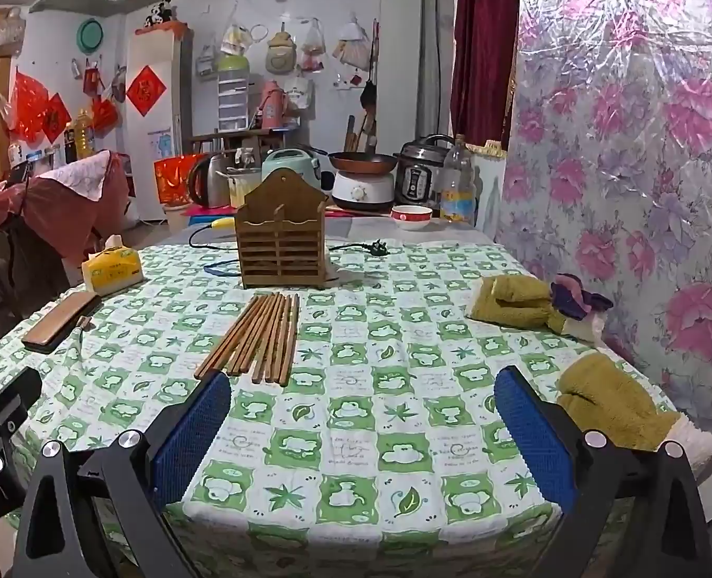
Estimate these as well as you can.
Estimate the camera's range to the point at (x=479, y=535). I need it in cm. 17.4 cm
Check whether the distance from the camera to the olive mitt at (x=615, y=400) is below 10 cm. no
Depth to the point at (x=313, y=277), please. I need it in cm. 54.4 cm
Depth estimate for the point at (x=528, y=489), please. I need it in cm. 19.6 cm
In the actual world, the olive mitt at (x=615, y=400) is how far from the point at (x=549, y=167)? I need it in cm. 58.3 cm
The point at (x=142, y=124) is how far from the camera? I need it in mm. 2005 mm
